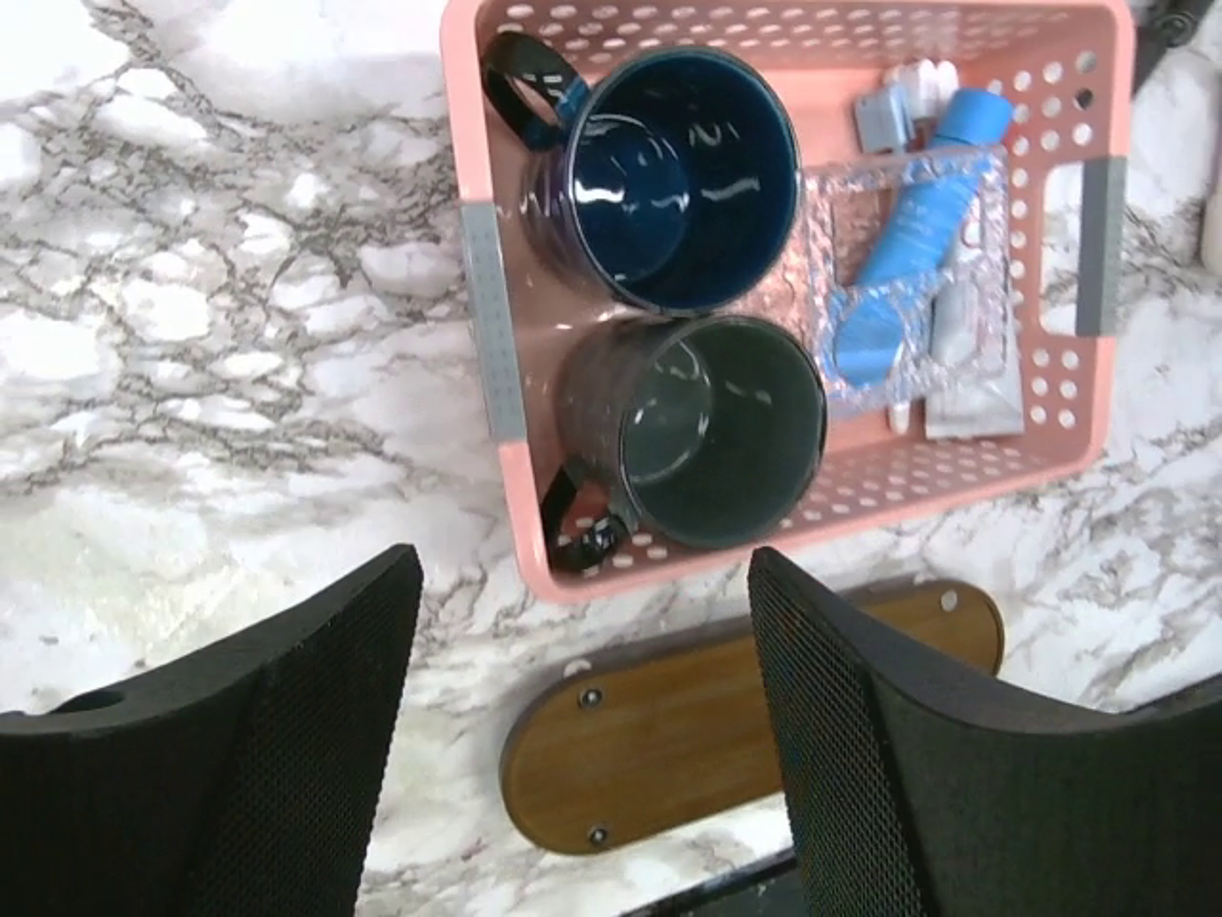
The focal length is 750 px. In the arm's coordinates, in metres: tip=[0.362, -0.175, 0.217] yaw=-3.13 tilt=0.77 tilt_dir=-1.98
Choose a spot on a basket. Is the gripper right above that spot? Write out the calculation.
Basket: pixel (487, 346)
Where the gripper would land: (435, 435)
Offset right in the image: about 0.006 m
Offset up in the image: about 0.040 m
Image right, in the arm's axes = (cos(yaw), sin(yaw)) = (cos(-3.13), sin(-3.13)) = (-1.000, -0.012)
Image up, in the arm's axes = (-sin(yaw), cos(yaw)) = (0.012, -1.000)
Move = offset right * image right + offset up * image up = 0.006 * (-1.000, -0.012) + 0.040 * (0.012, -1.000) = (-0.006, -0.040) m
Goal = tip + move = (0.362, -0.175) + (-0.006, -0.040) = (0.356, -0.215) m
Length of the move = sqrt((-0.006)^2 + (-0.040)^2) = 0.040 m
Lined up (within 0.02 m)? 0.040 >= 0.02, so no
